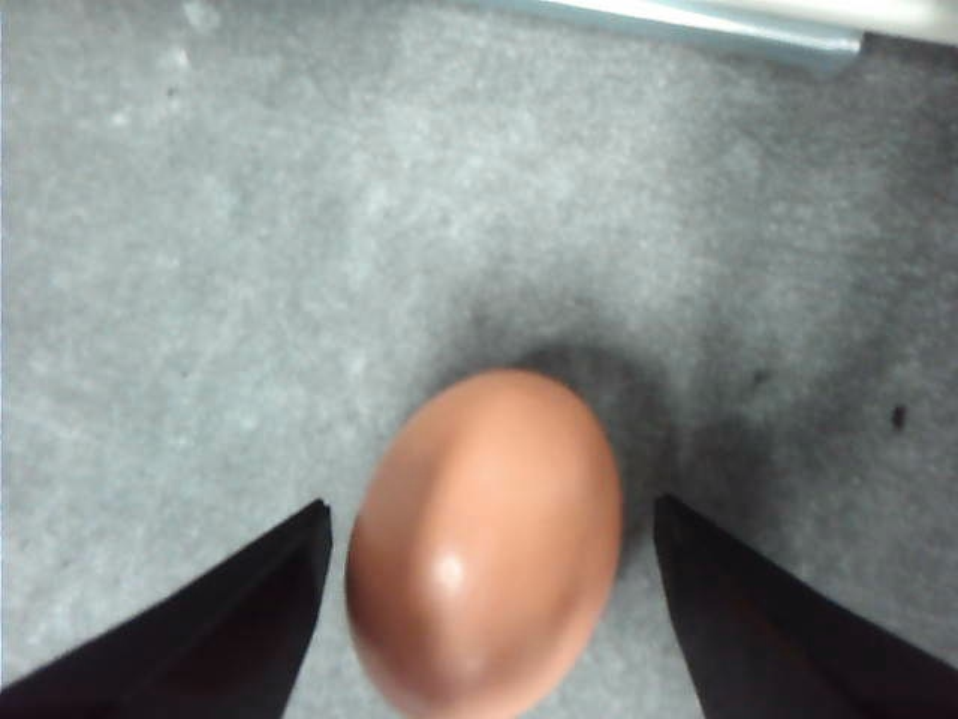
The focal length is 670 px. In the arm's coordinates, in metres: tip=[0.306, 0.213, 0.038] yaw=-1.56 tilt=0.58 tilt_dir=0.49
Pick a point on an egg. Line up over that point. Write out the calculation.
Egg: pixel (487, 538)
Where the gripper would land: (496, 519)
Error right in the picture ~ 0.006 m
Error up in the picture ~ 0.000 m
Picture right, in the arm's axes = (cos(yaw), sin(yaw)) = (cos(-1.56), sin(-1.56)) = (0.011, -1.000)
Picture up, in the arm's axes = (-sin(yaw), cos(yaw)) = (1.000, 0.011)
Move = error right * picture right + error up * picture up = 0.006 * (0.011, -1.000) + 0.000 * (1.000, 0.011) = (0.000, -0.006) m
Goal = tip + move = (0.306, 0.213) + (0.000, -0.006) = (0.306, 0.207) m
Length of the move = sqrt(0.000**2 + (-0.006)**2) = 0.006 m
Lined up before moving (within 0.02 m)? 0.006 < 0.02, so yes
